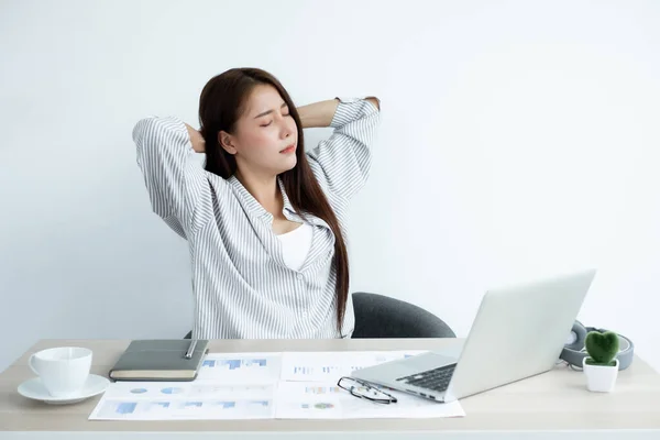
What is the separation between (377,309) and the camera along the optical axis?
2.47 metres

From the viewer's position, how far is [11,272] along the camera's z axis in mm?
2688

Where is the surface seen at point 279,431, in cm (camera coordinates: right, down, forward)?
(-8, 33, 130)

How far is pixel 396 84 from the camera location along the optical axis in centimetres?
265

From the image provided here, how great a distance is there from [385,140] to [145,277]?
907 mm

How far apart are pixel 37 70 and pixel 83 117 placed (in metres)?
0.20

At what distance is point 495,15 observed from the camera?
105 inches

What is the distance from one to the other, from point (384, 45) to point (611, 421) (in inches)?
62.6

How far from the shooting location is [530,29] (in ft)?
8.74

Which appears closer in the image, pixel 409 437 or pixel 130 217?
pixel 409 437

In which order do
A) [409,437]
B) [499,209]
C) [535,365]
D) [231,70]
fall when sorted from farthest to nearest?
[499,209], [231,70], [535,365], [409,437]

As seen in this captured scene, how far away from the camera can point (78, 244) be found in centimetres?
268

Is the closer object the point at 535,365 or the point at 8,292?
the point at 535,365

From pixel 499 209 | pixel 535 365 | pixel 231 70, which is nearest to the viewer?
pixel 535 365

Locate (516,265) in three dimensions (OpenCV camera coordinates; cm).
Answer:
(62, 15, 276)

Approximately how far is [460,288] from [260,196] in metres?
0.82

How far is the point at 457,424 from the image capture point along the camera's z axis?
135 centimetres

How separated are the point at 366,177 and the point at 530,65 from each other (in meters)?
0.66

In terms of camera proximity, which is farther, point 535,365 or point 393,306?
point 393,306

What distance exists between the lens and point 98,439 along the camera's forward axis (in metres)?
1.30

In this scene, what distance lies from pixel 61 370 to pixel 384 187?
1.49 m

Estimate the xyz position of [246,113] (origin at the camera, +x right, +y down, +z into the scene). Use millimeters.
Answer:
(-230, -294, 2279)

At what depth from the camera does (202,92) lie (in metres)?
2.36
